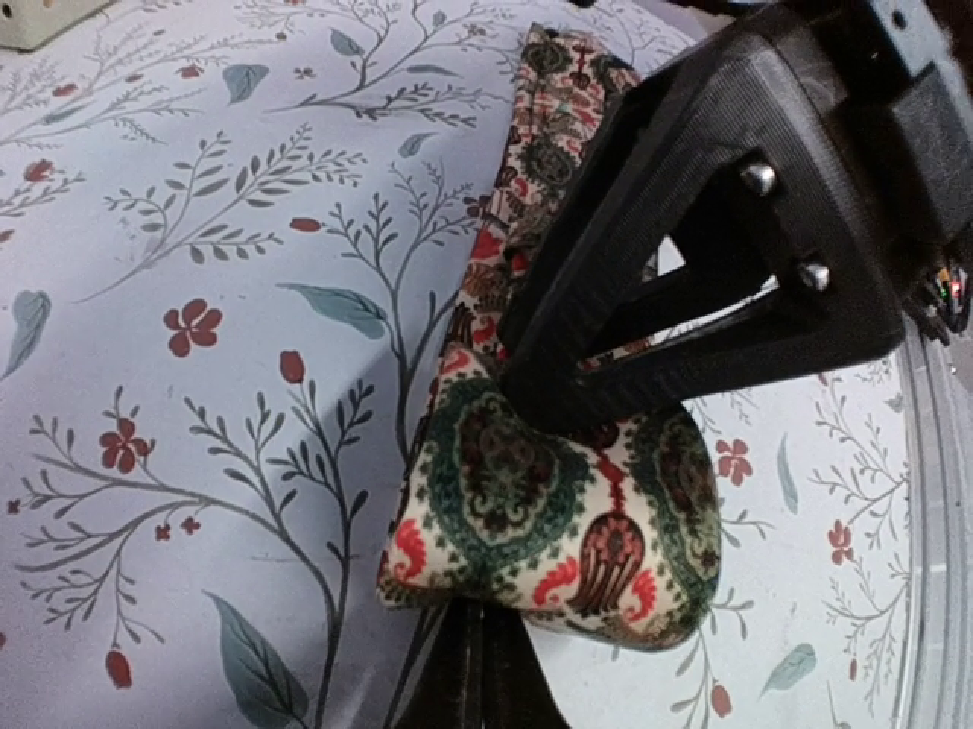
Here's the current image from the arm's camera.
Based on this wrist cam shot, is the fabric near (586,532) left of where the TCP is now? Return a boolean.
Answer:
false
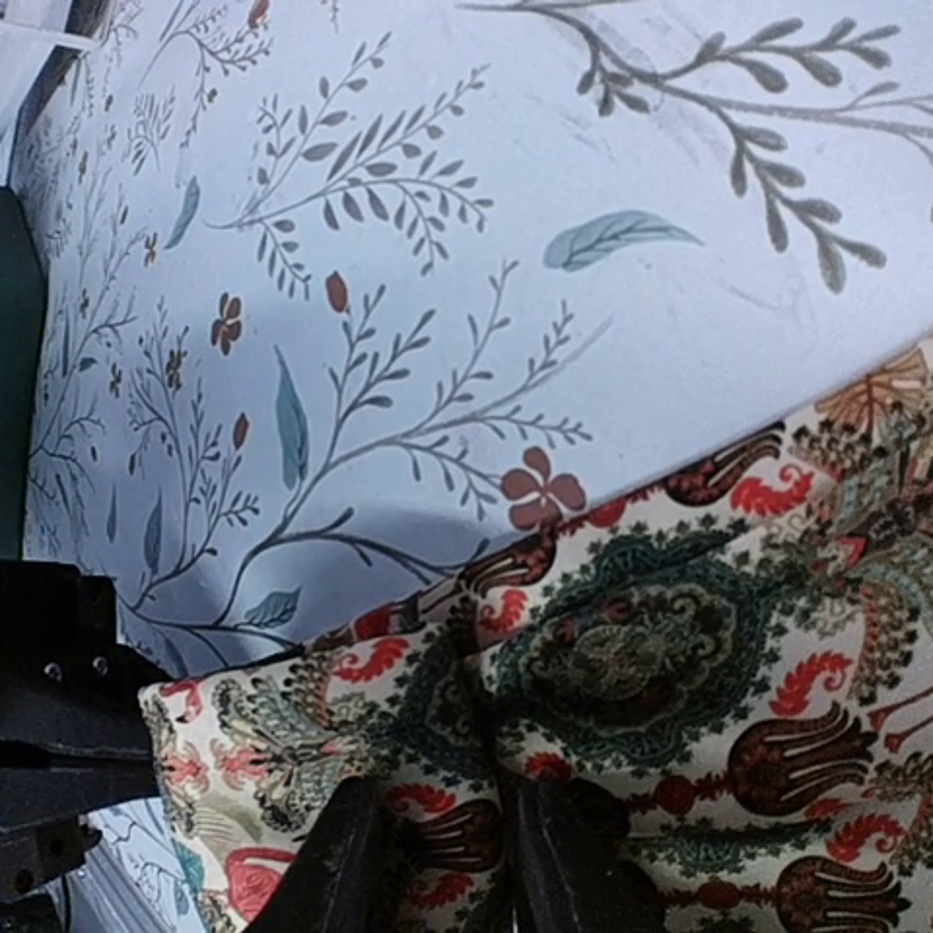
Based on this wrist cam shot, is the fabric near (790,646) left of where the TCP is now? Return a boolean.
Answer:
false
